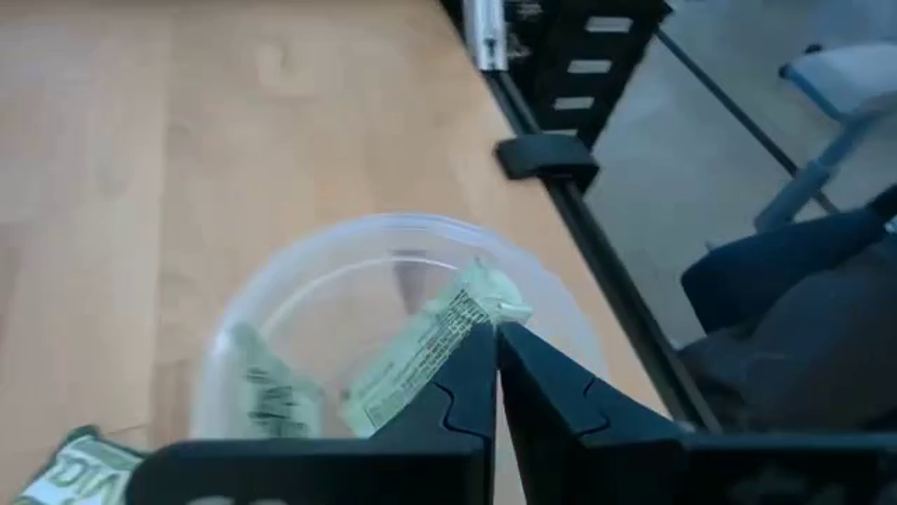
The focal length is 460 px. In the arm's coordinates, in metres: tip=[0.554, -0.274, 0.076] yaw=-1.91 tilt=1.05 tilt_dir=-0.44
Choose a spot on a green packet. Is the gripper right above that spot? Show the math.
Green packet: pixel (81, 477)
Going straight down, the gripper lands at: (446, 432)
Gap right in the image ≈ -0.109 m
Gap up in the image ≈ -0.022 m
Image right, in the arm's axes = (cos(yaw), sin(yaw)) = (cos(-1.91), sin(-1.91)) = (-0.333, -0.943)
Image up, in the arm's axes = (-sin(yaw), cos(yaw)) = (0.943, -0.333)
Move = gap right × image right + gap up × image up = -0.109 × (-0.333, -0.943) + (-0.022) × (0.943, -0.333) = (0.016, 0.110) m
Goal = tip + move = (0.554, -0.274) + (0.016, 0.110) = (0.570, -0.164) m
Distance to move = √(0.016² + 0.110²) = 0.111 m
Lined up (within 0.02 m)? 0.111 ≥ 0.02, so no
